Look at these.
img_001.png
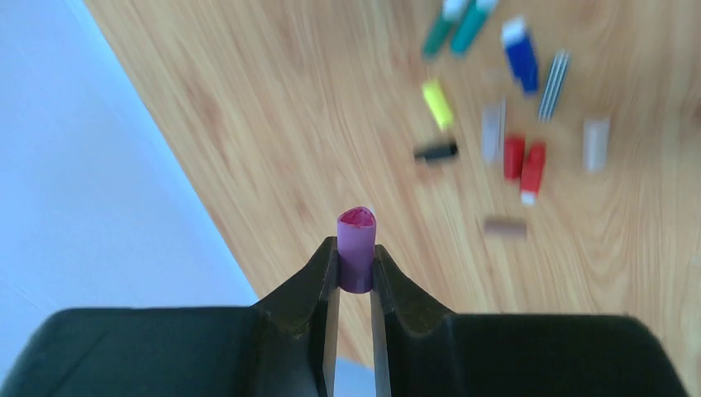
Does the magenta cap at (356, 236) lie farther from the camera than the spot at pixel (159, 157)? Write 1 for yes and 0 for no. 0
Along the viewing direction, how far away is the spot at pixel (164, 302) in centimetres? 56.4 centimetres.
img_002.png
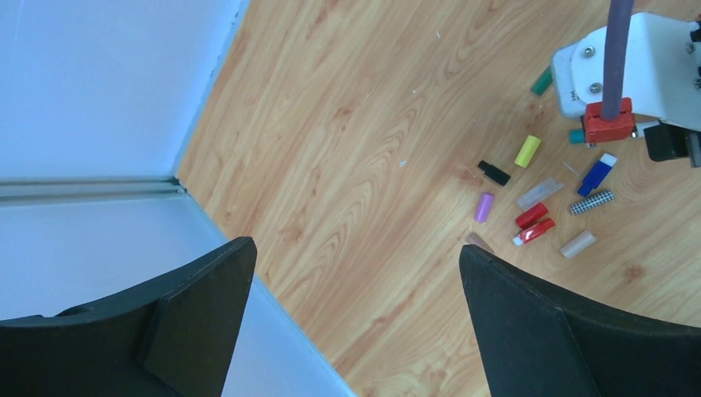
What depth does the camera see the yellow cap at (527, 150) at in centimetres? 34.7 centimetres.
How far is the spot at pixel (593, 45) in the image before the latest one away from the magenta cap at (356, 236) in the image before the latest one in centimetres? 17.1 centimetres.
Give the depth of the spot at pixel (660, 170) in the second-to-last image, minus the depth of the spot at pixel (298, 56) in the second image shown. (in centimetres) -29.1 centimetres.
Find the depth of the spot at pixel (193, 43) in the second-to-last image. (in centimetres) 37.7 centimetres.
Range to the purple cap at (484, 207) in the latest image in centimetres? 37.0 centimetres.
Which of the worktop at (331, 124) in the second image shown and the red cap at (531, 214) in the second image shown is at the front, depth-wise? The red cap.
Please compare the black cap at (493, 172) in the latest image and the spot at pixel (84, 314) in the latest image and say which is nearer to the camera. The spot at pixel (84, 314) in the latest image.
